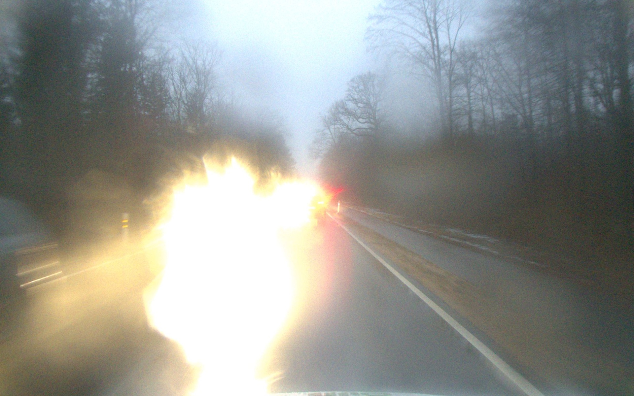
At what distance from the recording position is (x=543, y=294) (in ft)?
29.3

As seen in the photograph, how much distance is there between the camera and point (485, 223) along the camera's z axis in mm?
25607

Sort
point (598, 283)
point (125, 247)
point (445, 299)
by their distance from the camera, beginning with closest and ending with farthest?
point (445, 299) < point (598, 283) < point (125, 247)

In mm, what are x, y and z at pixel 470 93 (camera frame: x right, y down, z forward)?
(10847, -7097, 39159)

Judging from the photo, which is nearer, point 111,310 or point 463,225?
point 111,310

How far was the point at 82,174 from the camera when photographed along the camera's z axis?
27610 millimetres

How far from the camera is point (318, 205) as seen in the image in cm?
2867

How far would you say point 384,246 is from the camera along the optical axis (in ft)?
57.1

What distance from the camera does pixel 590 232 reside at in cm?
1681

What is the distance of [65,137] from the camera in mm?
25099

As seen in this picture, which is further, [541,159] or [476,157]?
[476,157]

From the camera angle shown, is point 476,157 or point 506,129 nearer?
point 506,129

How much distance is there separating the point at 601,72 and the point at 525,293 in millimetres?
12107

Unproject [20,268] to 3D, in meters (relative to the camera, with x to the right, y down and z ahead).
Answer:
(-2.85, 0.67, 5.03)

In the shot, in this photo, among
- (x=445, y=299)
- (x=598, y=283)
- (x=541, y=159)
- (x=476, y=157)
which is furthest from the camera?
(x=476, y=157)

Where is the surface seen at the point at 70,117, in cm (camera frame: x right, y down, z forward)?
(-1000, -291, 2116)

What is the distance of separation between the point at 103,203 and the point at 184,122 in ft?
66.4

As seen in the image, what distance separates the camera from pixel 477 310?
7.59 metres

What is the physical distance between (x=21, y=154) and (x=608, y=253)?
2084 cm

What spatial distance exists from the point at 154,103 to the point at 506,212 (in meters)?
24.7

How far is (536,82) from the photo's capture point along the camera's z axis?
21.7 m

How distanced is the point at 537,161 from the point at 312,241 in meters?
11.8

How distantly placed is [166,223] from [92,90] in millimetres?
13277
